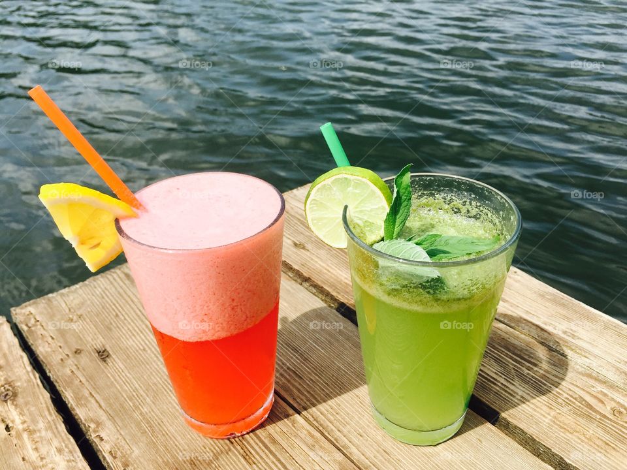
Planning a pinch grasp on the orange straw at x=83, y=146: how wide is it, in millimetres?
It's about 7mm across.
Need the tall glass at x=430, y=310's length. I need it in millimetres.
Probably 146mm.
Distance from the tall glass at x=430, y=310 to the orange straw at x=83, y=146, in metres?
Straight line: 0.199m.
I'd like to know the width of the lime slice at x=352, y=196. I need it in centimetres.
About 4.9cm.
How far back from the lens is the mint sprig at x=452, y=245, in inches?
Depth: 17.1in.
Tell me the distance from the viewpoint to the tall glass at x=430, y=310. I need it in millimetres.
Maybe 437mm.
